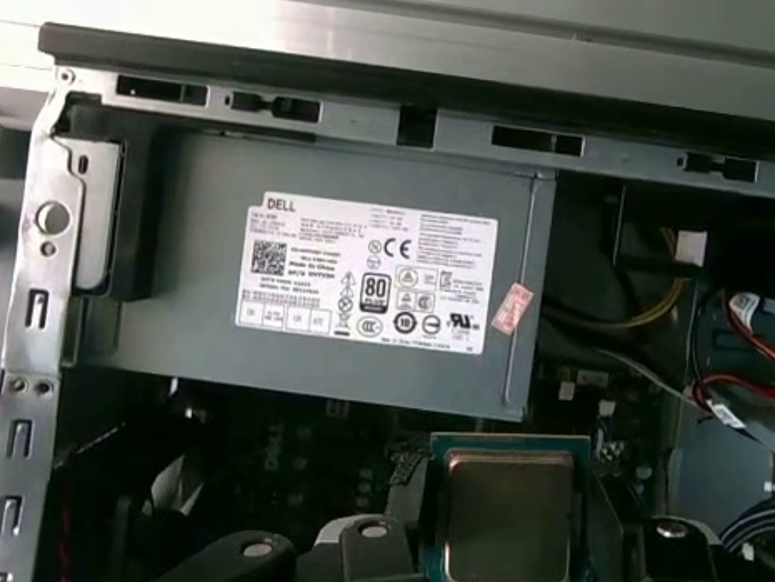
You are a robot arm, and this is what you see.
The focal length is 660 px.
Depth-wise, of the cpu at (509, 514) and the power supply at (322, 265), the nearer is the cpu.
The longest measurement of the power supply at (322, 265) is around 0.117 meters.
In reality, the power supply at (322, 265) is 0.076 meters wide.
